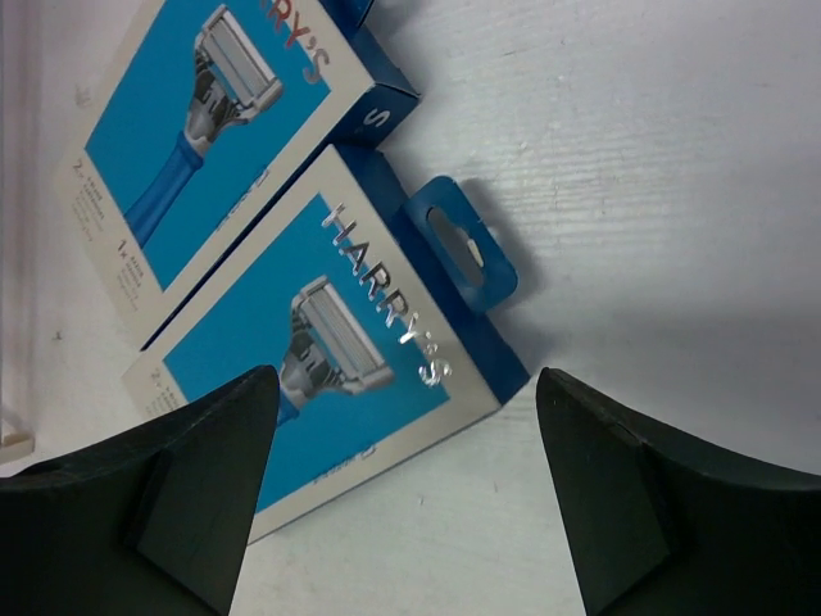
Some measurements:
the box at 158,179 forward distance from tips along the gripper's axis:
11.5 centimetres
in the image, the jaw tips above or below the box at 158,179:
below
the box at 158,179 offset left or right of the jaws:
left: 11.4 centimetres
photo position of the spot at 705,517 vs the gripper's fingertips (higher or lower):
lower
